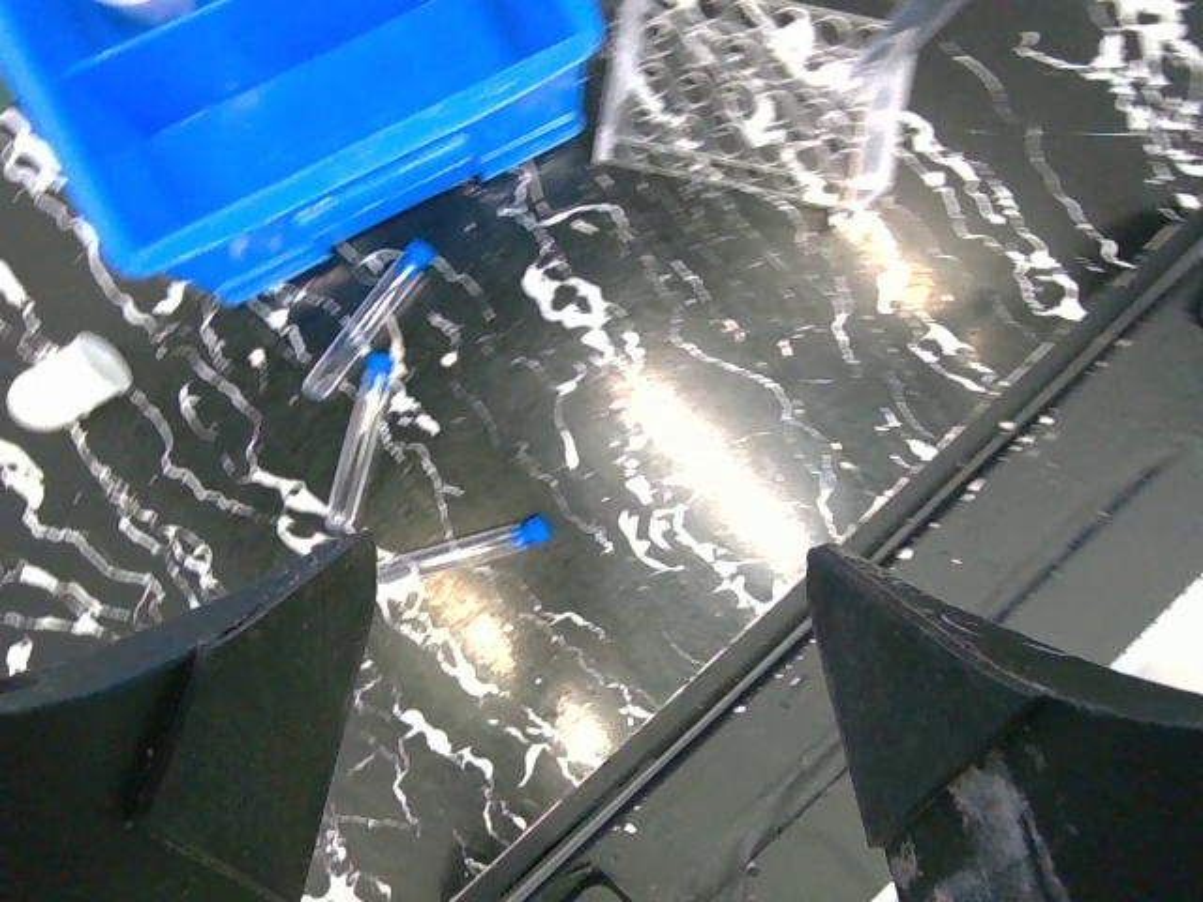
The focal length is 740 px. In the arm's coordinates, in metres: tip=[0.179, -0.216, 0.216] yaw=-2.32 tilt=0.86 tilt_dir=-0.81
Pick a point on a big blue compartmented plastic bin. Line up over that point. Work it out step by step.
Big blue compartmented plastic bin: pixel (235, 136)
Where the gripper would land: (569, 494)
Error right in the image ≈ -0.157 m
Error up in the image ≈ 0.166 m
Image right, in the arm's axes = (cos(yaw), sin(yaw)) = (cos(-2.32), sin(-2.32)) = (-0.681, -0.732)
Image up, in the arm's axes = (-sin(yaw), cos(yaw)) = (0.732, -0.681)
Move = error right * image right + error up * image up = -0.157 * (-0.681, -0.732) + 0.166 * (0.732, -0.681) = (0.228, 0.002) m
Target = tip + move = (0.179, -0.216) + (0.228, 0.002) = (0.407, -0.214) m
Length of the move = sqrt(0.228^2 + 0.002^2) = 0.228 m
Lined up already (within 0.02 m)? 0.228 >= 0.02, so no
